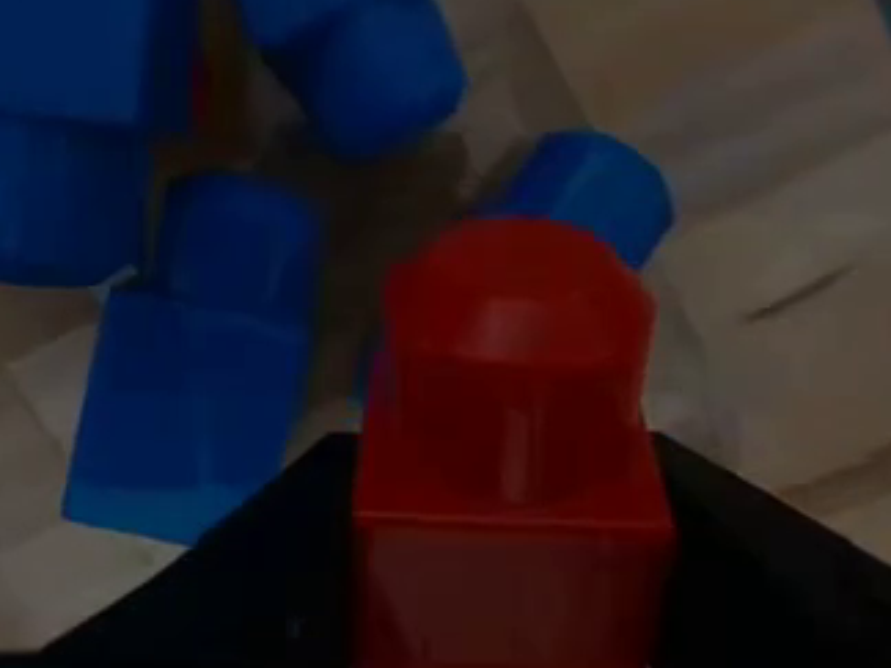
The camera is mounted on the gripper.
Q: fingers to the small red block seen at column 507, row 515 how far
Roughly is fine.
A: 3 centimetres
